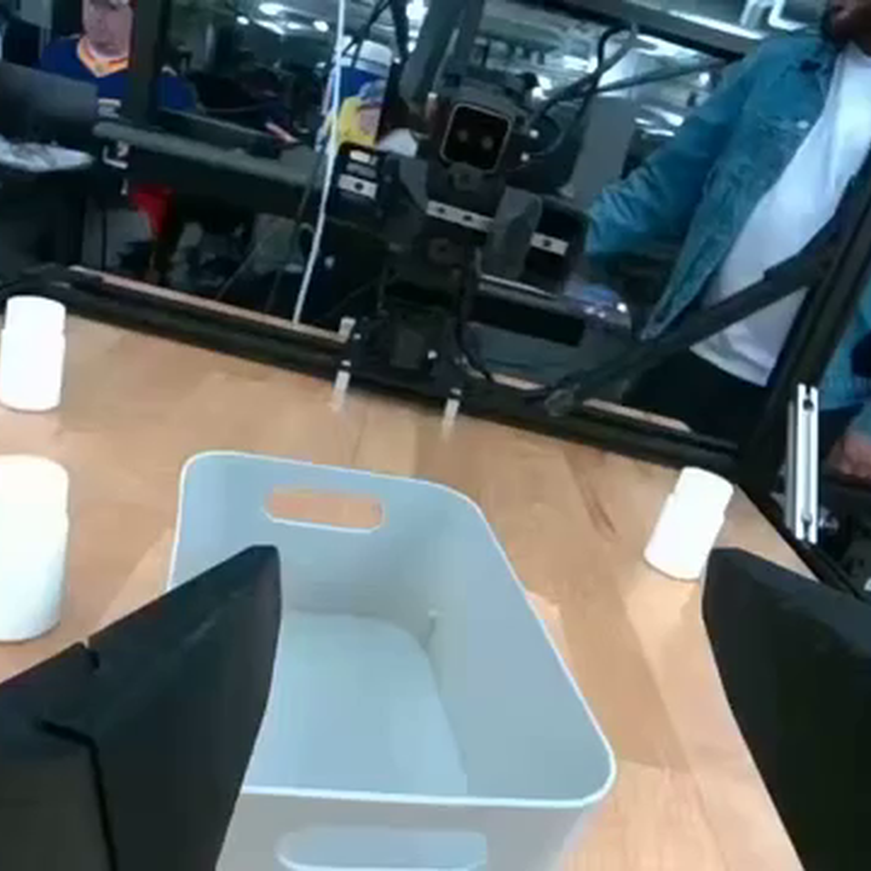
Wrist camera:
Ignoring the half of the frame that the white bottle at pixel (32, 359) is missing from, which half remains to look at, right or left? Answer: left
In a horizontally flipped print of this photo, which half, left or right, should you tell a friend to check for the white bottle at pixel (32, 359)? Answer: right
